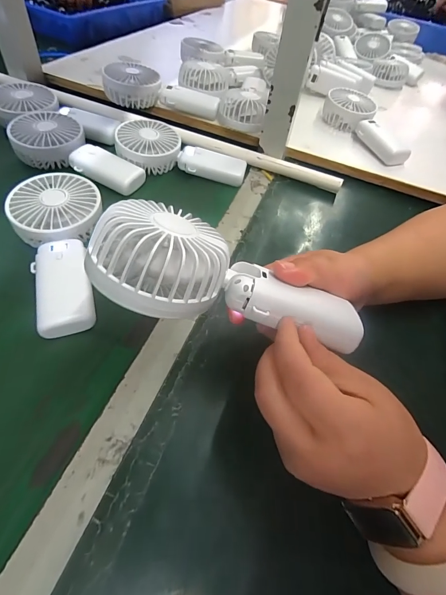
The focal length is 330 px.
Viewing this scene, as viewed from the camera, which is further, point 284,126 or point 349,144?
point 349,144

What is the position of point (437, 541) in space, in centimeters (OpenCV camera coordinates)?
(11.2, 12.1, 19.1)

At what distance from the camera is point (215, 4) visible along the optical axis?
88.5 cm

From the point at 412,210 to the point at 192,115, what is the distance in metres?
0.359

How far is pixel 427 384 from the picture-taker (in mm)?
305

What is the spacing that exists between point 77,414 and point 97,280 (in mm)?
134

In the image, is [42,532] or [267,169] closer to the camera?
[42,532]

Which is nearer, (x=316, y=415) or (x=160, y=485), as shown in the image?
(x=316, y=415)

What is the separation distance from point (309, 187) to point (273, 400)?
349mm

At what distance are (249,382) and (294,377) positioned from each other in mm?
113

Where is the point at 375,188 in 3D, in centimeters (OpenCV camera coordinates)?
(23.1, -17.1, 45.9)

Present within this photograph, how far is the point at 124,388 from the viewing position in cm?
28.0

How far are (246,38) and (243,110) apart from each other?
1.637 ft

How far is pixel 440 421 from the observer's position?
0.931 ft

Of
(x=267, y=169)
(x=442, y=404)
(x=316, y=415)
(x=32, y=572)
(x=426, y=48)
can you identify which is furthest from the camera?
(x=426, y=48)

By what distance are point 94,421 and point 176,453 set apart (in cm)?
6.9

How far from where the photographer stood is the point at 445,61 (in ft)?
2.658

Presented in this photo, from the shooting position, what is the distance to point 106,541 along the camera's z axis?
22.6 cm

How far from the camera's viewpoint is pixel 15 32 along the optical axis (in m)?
0.448

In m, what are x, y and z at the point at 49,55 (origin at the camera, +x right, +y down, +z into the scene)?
(-0.355, -0.502, 0.607)

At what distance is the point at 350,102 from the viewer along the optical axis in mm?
483

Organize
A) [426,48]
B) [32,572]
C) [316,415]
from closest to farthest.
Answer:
[316,415], [32,572], [426,48]

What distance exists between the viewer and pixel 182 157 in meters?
0.426
